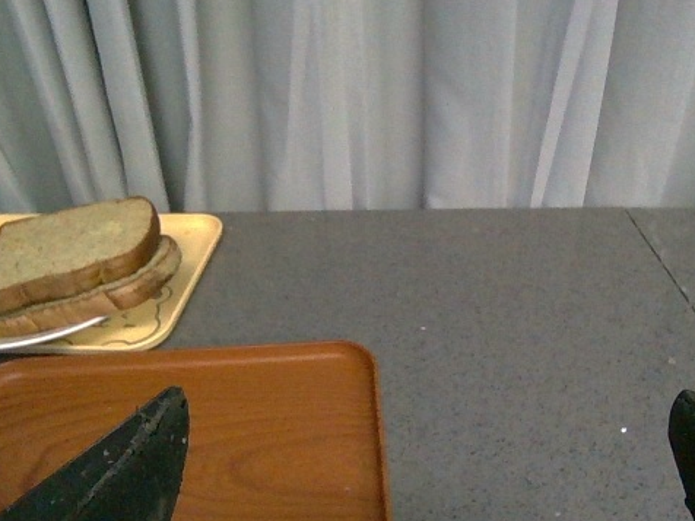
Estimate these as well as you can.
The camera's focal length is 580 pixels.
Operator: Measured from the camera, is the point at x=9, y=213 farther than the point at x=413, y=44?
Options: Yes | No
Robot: Yes
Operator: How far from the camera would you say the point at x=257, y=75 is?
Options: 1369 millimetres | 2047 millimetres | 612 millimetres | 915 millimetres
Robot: 612 millimetres
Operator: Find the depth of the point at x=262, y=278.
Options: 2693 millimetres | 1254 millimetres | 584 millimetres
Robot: 584 millimetres
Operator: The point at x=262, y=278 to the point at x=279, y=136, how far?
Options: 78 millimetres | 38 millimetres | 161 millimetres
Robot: 161 millimetres
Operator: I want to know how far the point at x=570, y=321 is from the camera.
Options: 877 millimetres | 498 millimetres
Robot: 498 millimetres
